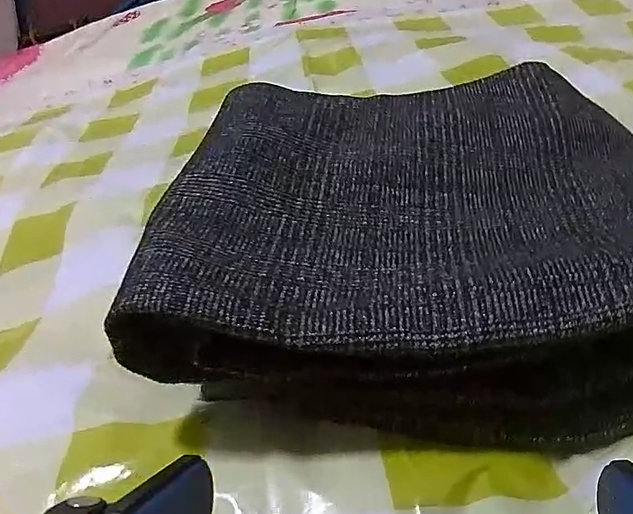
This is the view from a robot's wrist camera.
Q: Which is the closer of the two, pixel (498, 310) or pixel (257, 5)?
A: Pixel (498, 310).
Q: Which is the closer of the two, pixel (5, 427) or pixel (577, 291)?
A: Pixel (577, 291).
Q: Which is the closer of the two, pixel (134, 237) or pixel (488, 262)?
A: Pixel (488, 262).
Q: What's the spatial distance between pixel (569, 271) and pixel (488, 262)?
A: ~2.8 cm.
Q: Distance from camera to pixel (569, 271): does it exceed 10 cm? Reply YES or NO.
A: YES.
